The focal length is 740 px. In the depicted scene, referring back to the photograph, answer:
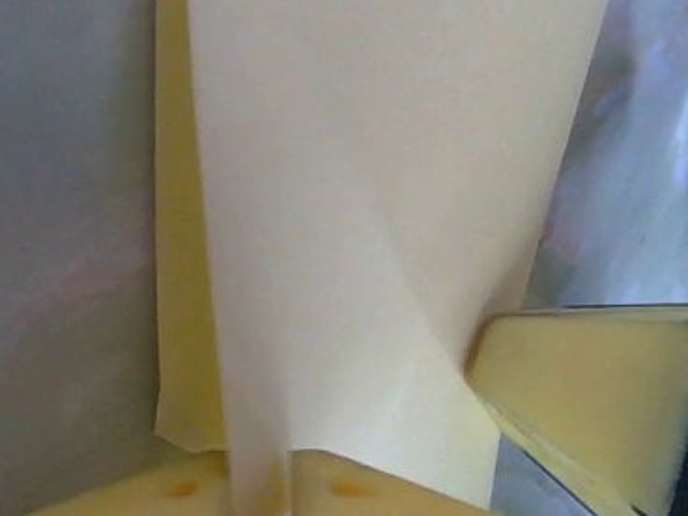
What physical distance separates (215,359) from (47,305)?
2.5 centimetres

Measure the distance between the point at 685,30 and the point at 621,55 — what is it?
37 millimetres

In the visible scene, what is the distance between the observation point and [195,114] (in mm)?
76

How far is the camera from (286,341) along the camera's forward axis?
10.1cm

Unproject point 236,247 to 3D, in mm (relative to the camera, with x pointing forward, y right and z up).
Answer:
(87, -13, 1)

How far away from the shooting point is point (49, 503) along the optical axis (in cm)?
8.1

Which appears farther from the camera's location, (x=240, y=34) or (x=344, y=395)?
(x=344, y=395)

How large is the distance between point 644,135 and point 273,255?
13.2cm

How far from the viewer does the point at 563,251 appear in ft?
0.578

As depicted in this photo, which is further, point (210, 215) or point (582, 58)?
point (582, 58)

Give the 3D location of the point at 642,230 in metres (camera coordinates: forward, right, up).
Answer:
(0.218, 0.083, 0.008)

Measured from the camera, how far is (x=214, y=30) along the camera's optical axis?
74 millimetres

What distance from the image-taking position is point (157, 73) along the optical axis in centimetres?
7.2

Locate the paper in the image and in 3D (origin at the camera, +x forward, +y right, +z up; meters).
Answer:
(386, 101), at (0.101, 0.006, 0.021)

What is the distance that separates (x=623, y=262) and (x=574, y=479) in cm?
8.3

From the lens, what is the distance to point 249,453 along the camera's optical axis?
0.322ft

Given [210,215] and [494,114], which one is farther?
[494,114]

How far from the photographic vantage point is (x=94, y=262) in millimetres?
74
